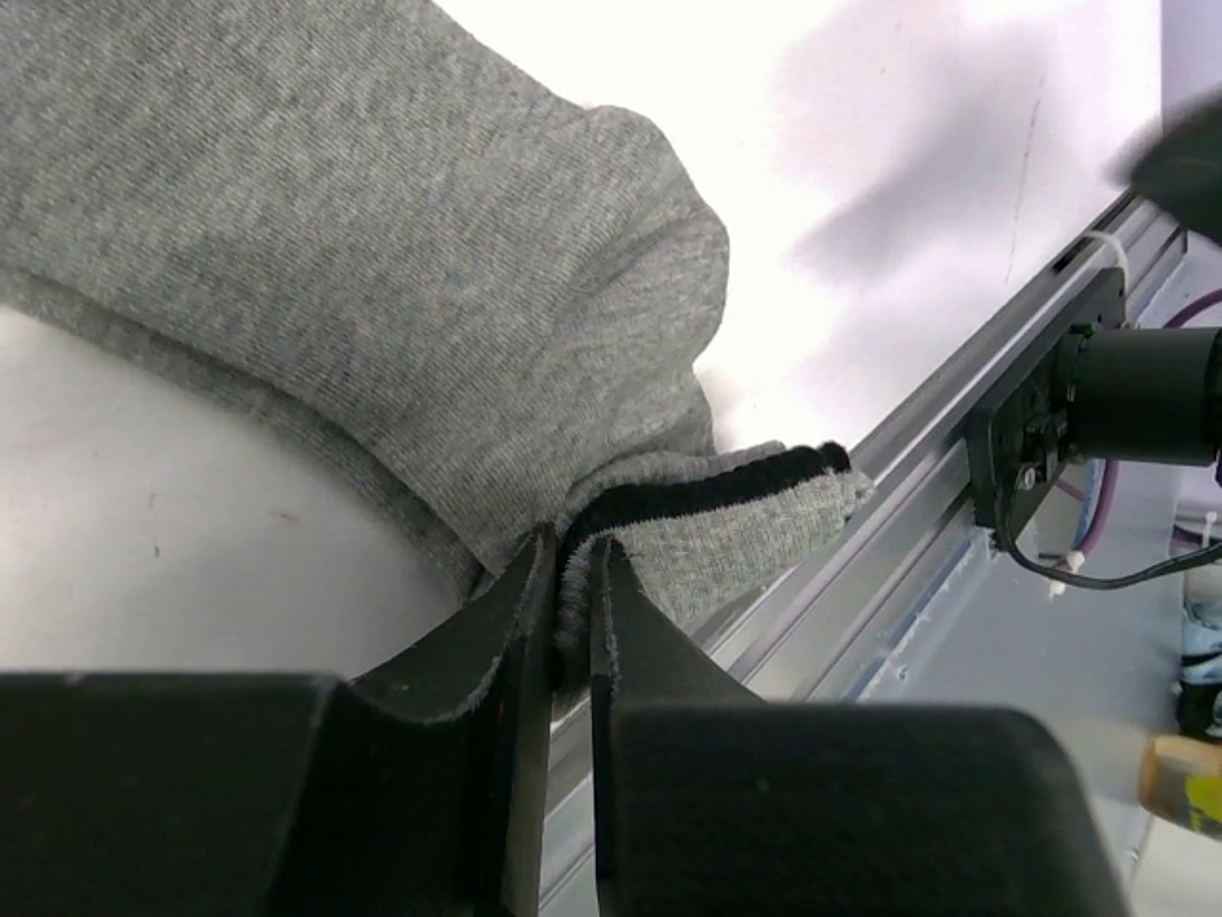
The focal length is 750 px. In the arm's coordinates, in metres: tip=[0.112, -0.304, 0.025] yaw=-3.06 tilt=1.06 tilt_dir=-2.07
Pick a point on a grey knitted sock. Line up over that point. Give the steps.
Grey knitted sock: at (312, 209)
Spot straight below the gripper: (523, 540)
Offset right in the picture ≈ -0.048 m
Offset up in the picture ≈ 0.060 m
Picture right, in the arm's axes = (cos(yaw), sin(yaw)) = (cos(-3.06), sin(-3.06)) = (-0.997, -0.082)
Picture up, in the arm's axes = (-sin(yaw), cos(yaw)) = (0.082, -0.997)
Move = offset right × picture right + offset up × picture up = -0.048 × (-0.997, -0.082) + 0.060 × (0.082, -0.997) = (0.053, -0.056) m
Target = tip + move = (0.112, -0.304) + (0.053, -0.056) = (0.165, -0.360) m
Distance to move = √(0.053² + (-0.056)²) = 0.077 m
Lined up before moving (within 0.02 m)? 0.077 ≥ 0.02, so no
